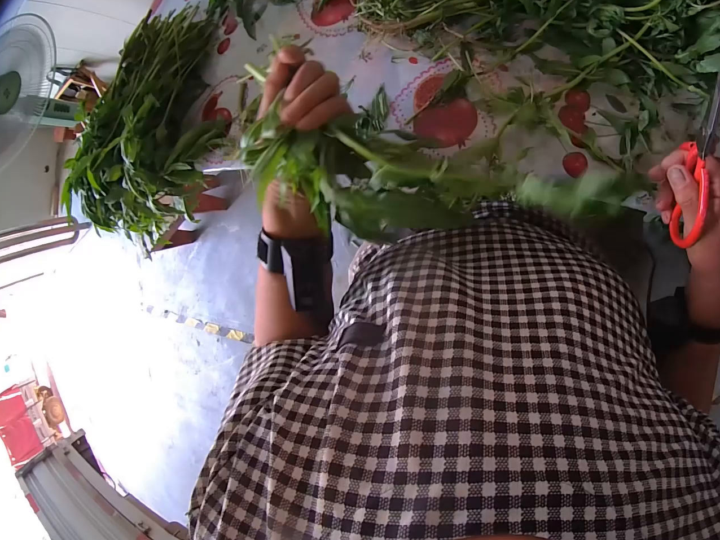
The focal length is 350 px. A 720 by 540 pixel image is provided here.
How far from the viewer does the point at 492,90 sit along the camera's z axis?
0.289 metres

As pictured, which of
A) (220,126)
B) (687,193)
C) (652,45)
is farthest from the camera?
(220,126)

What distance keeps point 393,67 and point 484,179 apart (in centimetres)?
16.2

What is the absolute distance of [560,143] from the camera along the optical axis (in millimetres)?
274

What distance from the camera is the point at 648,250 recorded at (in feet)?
1.371

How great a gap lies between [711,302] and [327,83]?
0.381 meters

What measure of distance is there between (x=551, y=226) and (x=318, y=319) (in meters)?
0.301

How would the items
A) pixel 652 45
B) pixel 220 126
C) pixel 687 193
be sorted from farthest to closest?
1. pixel 220 126
2. pixel 652 45
3. pixel 687 193

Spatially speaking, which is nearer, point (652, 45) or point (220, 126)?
point (652, 45)

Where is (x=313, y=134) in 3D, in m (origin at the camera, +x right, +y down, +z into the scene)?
(-0.041, -0.105, 0.256)

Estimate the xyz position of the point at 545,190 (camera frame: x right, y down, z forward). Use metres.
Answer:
(0.137, -0.064, 0.233)

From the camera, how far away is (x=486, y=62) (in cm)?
28.6

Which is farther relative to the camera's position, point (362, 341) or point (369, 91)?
point (369, 91)

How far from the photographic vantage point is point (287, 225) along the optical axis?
31.8 cm

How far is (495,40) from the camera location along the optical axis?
10.75 inches

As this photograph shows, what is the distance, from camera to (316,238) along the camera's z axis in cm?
30.6

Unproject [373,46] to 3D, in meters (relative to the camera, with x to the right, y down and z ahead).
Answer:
(-0.003, -0.239, 0.319)

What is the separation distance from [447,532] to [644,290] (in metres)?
0.445

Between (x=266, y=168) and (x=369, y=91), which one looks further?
(x=369, y=91)

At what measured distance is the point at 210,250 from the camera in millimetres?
1533

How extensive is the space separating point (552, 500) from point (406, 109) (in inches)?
13.47

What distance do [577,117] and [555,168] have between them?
0.205 ft

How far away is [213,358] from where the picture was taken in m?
1.662
